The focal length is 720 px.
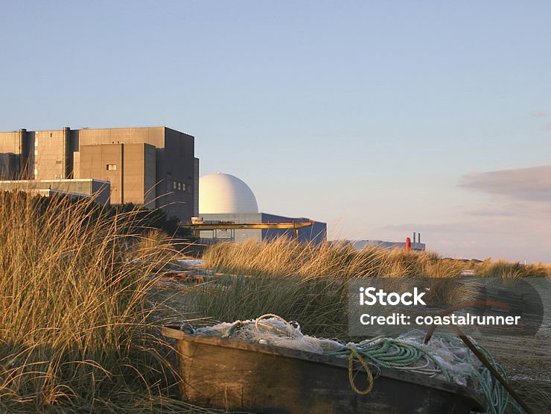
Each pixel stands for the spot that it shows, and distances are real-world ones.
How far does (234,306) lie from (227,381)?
2132mm

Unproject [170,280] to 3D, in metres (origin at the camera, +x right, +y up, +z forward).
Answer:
(-1.04, -0.74, 7.19)

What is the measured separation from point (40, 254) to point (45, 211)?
81cm

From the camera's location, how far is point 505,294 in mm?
18806

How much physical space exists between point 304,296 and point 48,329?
3.53 meters

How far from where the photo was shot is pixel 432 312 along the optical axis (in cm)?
1477

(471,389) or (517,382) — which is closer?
(471,389)

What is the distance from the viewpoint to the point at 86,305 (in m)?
5.32

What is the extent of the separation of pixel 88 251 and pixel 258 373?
1930 mm

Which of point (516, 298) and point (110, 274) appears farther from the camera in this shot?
point (516, 298)

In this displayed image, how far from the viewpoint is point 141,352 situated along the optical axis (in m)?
5.66

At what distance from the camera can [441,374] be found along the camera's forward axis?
4.93 m

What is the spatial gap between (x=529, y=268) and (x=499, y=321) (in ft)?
35.0

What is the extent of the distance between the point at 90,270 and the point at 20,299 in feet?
1.83

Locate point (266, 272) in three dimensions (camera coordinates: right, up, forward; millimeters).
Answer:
(-108, -759, 8348)

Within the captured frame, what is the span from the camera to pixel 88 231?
20.7 ft

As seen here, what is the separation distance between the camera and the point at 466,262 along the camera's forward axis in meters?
23.3

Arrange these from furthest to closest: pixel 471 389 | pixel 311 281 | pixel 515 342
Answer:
1. pixel 515 342
2. pixel 311 281
3. pixel 471 389

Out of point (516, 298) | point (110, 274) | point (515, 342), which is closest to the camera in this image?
point (110, 274)

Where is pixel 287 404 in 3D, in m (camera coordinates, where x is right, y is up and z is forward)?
(0.08, -1.32, 4.82)

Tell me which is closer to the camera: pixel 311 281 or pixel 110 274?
pixel 110 274

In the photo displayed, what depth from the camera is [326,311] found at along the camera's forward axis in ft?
26.8

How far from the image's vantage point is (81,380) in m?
5.09
